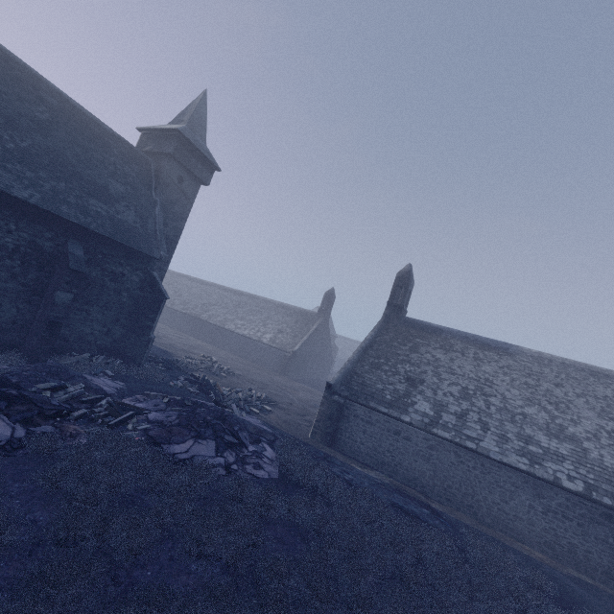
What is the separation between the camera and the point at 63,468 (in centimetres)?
745

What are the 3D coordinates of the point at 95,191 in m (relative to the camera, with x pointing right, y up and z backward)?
(-11.28, 6.17, -16.38)

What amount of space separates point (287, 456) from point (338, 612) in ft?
23.6

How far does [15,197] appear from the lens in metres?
12.6

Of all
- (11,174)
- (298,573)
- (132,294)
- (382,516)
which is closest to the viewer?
(298,573)

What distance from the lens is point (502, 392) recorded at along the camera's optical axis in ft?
55.0

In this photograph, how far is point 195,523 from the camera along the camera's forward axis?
279 inches

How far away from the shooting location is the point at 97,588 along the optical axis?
4996 mm

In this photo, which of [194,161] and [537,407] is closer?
[537,407]

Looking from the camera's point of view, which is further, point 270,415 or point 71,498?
point 270,415

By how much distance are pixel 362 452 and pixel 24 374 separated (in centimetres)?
1509

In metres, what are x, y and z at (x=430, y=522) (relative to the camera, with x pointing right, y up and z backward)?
(4.82, -8.42, -12.00)

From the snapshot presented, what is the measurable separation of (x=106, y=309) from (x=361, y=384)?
593 inches

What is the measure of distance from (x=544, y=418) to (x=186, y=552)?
55.3ft

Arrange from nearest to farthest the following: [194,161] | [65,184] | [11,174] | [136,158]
[11,174], [65,184], [136,158], [194,161]

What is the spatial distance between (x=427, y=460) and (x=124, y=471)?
1306cm

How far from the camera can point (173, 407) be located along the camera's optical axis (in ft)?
44.8

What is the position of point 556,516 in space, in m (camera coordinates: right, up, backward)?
(10.28, -8.62, -12.62)

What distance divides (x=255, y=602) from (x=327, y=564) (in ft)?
7.01

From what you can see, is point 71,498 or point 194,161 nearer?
point 71,498

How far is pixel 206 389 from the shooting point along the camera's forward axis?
62.6ft

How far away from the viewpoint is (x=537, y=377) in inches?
695

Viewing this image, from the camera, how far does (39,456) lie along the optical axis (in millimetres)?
8203
